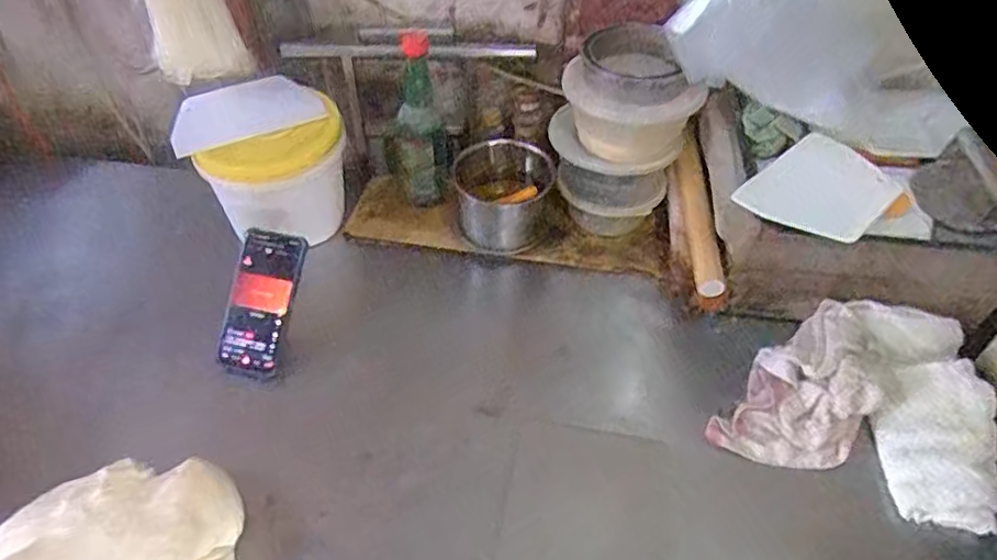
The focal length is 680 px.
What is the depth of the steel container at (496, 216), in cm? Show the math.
Edge pixels: (503, 138), (503, 253)
Physical span: about 16.1 cm
Span in the image = 253 - 138 = 115 px
Distance from the camera = focal length * physical span / span in the image = 680 * 16.1 / 115 = 95.2 cm
